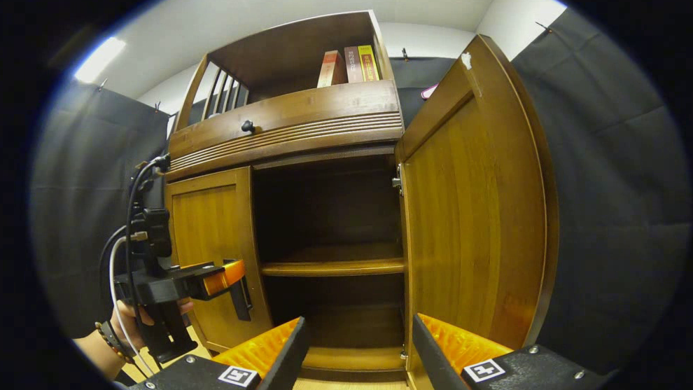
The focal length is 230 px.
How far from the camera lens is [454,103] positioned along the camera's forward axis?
0.138 m

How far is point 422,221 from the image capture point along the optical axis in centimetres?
27.5

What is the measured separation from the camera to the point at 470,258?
0.141m

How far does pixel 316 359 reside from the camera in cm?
44.4

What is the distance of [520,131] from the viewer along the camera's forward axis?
8.1cm

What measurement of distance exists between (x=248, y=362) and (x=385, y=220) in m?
0.757

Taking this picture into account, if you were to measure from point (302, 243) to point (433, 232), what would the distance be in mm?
669

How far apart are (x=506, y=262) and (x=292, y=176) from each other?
0.541 metres

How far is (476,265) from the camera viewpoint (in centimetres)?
13.2

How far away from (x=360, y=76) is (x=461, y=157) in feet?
1.830

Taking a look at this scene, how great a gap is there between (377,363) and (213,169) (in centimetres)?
67.0

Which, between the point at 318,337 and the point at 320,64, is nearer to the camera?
the point at 318,337

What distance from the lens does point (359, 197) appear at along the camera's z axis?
0.817 m

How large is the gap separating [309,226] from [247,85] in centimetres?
80.6

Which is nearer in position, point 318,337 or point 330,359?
point 330,359

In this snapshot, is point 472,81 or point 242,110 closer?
point 472,81

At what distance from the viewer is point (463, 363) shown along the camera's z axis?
6.2 centimetres

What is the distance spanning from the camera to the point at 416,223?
0.307 meters

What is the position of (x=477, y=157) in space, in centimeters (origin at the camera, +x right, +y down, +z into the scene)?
(8.5, -3.0, 12.7)

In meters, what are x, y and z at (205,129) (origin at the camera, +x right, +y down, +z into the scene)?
(-0.356, -0.198, 0.466)

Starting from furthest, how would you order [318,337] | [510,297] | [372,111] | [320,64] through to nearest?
[320,64] → [318,337] → [372,111] → [510,297]

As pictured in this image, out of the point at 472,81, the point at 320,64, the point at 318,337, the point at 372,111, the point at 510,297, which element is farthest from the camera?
the point at 320,64

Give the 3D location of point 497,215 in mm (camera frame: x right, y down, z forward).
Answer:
(88, 11, 109)
